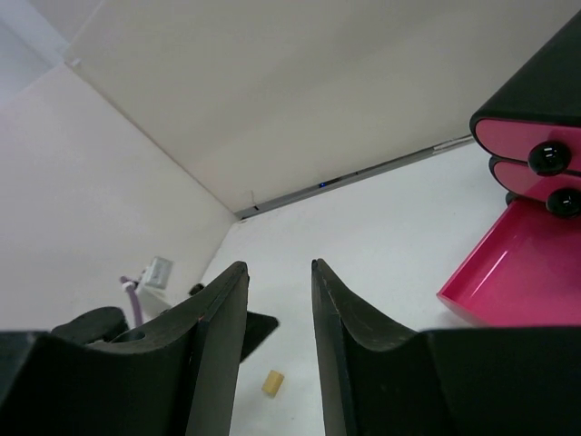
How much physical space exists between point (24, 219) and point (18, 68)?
369 mm

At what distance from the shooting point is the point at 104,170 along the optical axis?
83.7 centimetres

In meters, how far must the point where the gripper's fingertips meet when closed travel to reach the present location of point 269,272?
0.617

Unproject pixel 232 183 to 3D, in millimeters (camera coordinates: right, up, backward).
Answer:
(-162, 100, -984)

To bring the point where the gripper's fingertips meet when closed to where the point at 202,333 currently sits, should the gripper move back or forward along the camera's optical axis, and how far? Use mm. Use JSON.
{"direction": "back", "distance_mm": 72}

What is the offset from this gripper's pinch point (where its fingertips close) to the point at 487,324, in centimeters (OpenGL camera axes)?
(20.1, -8.5, -20.7)

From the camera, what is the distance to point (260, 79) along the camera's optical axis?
718mm

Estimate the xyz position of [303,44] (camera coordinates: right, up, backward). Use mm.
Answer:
(20, 316, -639)

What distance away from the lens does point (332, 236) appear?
2.294ft

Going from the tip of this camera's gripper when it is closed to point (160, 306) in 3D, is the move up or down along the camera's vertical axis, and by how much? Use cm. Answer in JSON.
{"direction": "down", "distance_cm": 8.4}

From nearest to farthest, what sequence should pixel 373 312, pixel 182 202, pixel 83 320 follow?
pixel 373 312
pixel 83 320
pixel 182 202

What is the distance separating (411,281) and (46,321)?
68.6 cm

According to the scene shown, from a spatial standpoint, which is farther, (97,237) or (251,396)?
(97,237)

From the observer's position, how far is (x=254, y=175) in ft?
3.064

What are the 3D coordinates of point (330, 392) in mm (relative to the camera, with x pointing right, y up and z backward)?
(8, -38, -78)

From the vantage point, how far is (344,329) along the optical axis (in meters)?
0.077

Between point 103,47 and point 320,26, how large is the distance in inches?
19.24

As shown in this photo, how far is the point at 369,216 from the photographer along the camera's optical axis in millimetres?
667

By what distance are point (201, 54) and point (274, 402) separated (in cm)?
64.7

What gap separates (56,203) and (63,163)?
92 millimetres

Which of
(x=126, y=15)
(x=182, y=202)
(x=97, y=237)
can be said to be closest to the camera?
(x=126, y=15)

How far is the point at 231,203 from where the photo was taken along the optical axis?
105.2 centimetres

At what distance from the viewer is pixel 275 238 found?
0.845m

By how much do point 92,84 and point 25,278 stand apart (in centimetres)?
47.1

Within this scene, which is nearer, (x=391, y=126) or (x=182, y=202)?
(x=391, y=126)

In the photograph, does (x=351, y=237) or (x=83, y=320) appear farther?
(x=351, y=237)

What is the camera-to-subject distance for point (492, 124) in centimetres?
35.2
